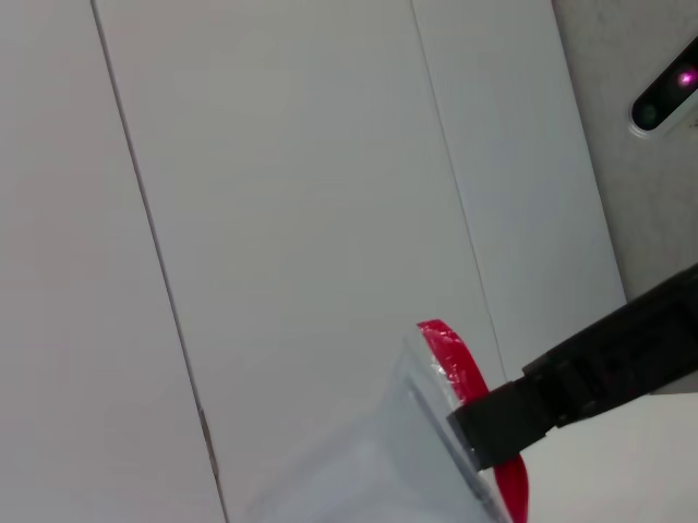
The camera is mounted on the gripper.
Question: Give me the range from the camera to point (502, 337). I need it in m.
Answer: Maybe 0.608 meters.

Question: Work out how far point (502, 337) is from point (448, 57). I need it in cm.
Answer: I'd say 25.9 centimeters.

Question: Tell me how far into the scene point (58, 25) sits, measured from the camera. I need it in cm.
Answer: It's 38.0 centimeters away.

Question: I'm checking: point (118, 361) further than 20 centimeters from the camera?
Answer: Yes

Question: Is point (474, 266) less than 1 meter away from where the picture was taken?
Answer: Yes

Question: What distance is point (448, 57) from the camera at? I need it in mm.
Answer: Depth: 604 millimeters.

